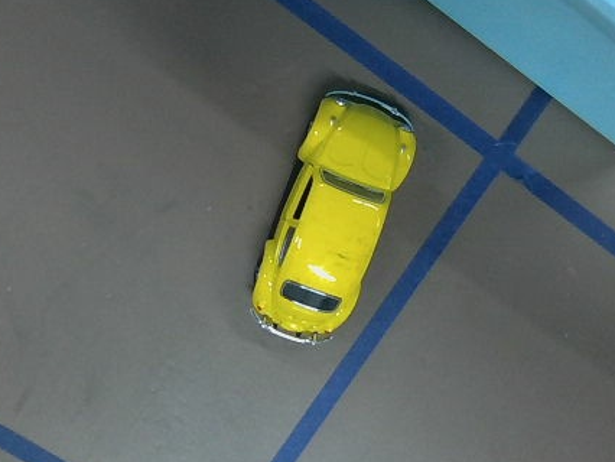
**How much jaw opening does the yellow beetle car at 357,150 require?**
46 mm

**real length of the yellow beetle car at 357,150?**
117 mm

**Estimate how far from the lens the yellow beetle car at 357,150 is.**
285 mm

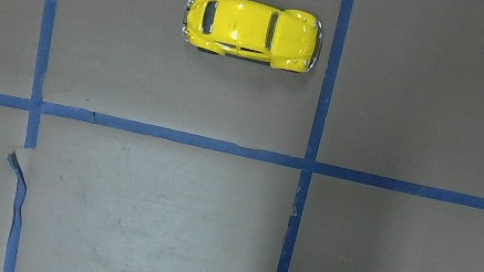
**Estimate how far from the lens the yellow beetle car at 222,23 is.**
403 mm

